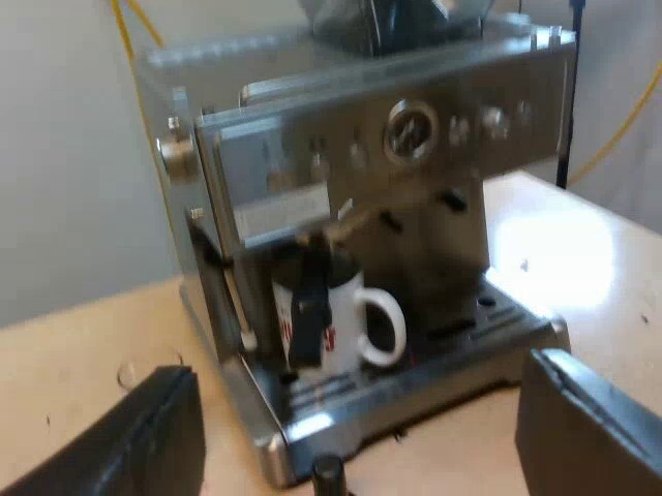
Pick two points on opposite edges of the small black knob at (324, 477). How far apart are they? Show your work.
Actual size ≈ 2.4 cm
Endpoints: (312, 479), (345, 474)
Size in pixels = √((345 − 312)² + (479 − 474)²) = 33 px
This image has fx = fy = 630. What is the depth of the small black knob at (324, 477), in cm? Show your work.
Distance from the camera = focal length × actual size ÷ size in pixels = 630 × 2.4 ÷ 33 = 45.8 cm
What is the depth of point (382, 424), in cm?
54.7
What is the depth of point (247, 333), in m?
0.567
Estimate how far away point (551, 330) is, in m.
0.603
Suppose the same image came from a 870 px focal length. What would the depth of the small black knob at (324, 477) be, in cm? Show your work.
Distance from the camera = focal length × actual size ÷ size in pixels = 870 × 2.4 ÷ 33 = 63.3 cm
